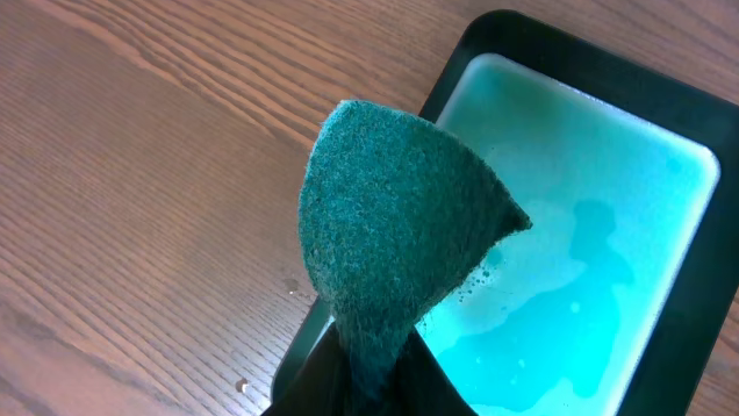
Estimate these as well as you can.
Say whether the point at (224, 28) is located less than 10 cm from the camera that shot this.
No.

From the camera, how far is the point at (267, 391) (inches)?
Approximately 9.3 in.

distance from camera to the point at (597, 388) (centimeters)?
Approximately 21.8 cm.

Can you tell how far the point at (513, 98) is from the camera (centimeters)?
Approximately 24.9 cm.

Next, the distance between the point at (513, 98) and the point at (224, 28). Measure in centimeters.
Approximately 21.4 cm.

